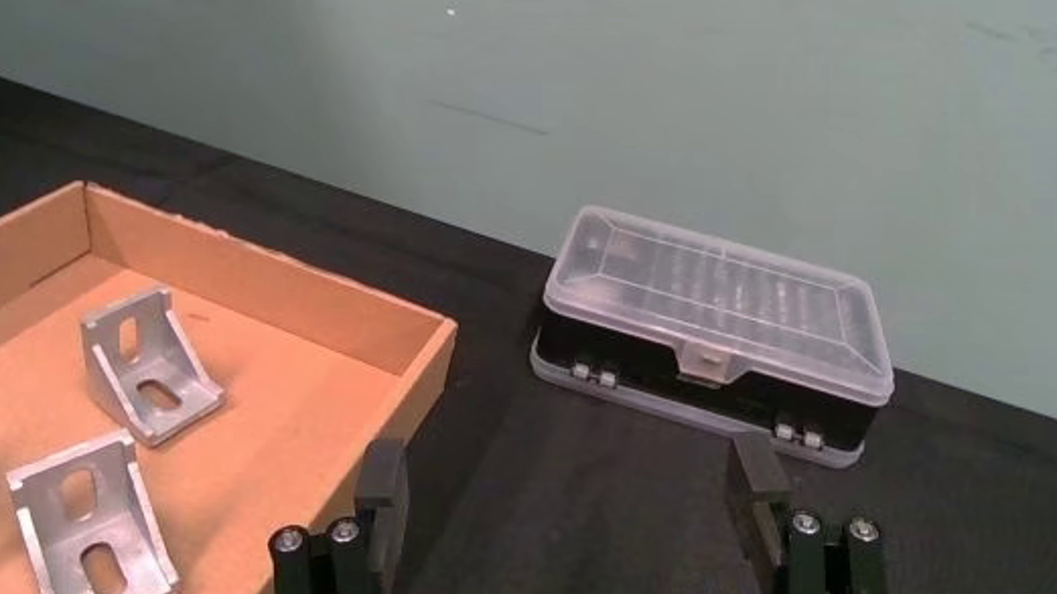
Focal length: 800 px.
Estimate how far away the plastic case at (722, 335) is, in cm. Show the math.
True size ≈ 15.3 cm
Opposite edges: (549, 284), (891, 385)
Size in the image = sqrt((891 - 549)^2 + (385 - 284)^2) = 357 px
Distance from the camera = focal length * true size / size in the image = 800 * 15.3 / 357 = 34.3 cm
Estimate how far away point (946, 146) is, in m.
0.63
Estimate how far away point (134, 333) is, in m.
0.35
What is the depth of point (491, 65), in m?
0.73
